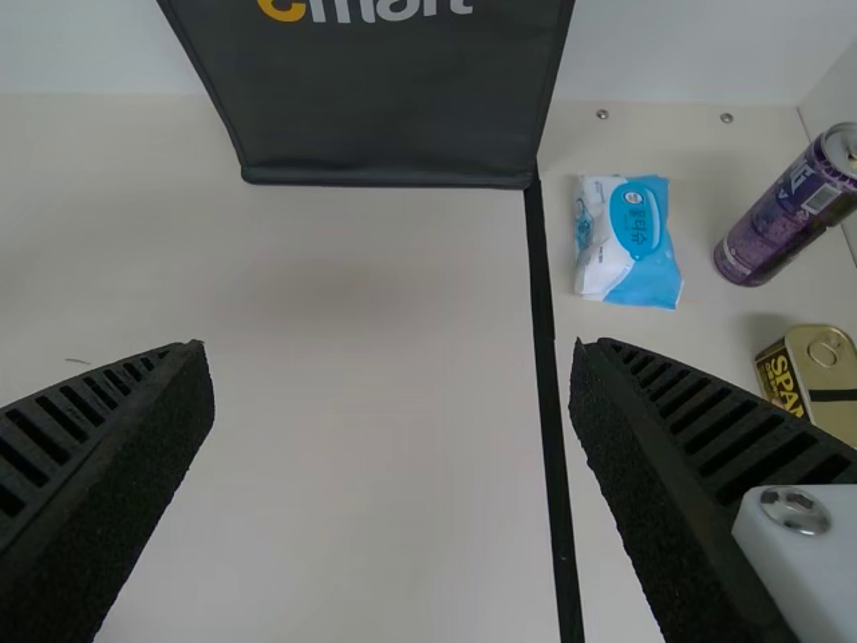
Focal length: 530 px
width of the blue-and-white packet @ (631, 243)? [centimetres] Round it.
Roughly 9 cm.
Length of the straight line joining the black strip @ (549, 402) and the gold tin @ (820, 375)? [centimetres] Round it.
Roughly 21 cm.
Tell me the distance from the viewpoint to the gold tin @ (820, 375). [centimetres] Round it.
Roughly 41 cm.
